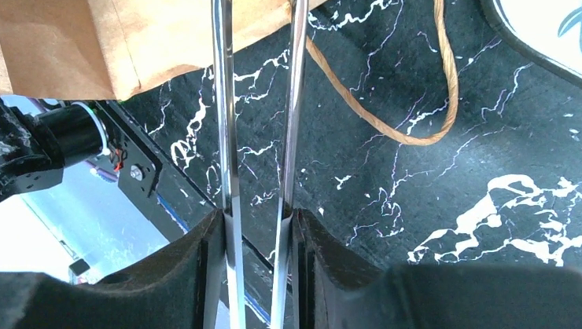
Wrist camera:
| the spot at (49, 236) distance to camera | 76.8 cm |
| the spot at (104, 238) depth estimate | 57.0 cm |
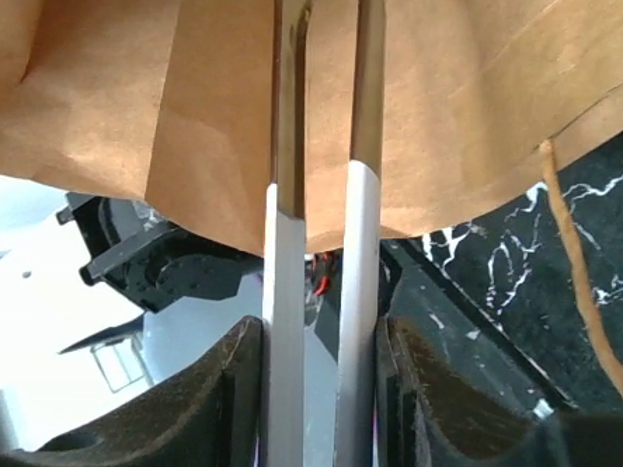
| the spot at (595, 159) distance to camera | 24.1 cm |
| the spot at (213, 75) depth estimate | 23.7 cm |
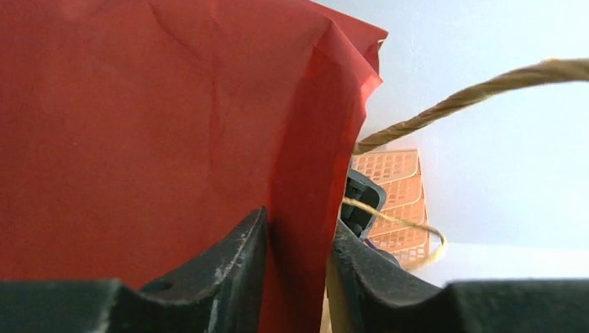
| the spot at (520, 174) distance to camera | 81.2 cm |
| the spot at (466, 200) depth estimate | 91.1 cm |
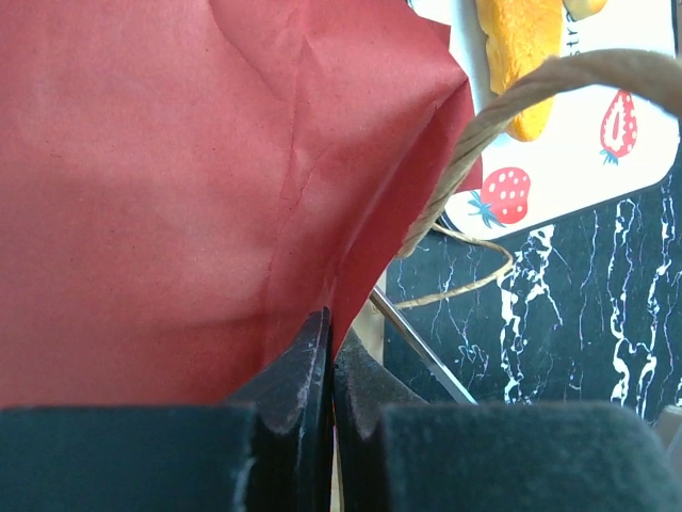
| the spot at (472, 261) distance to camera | 37.1 cm |
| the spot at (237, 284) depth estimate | 16.3 cm |
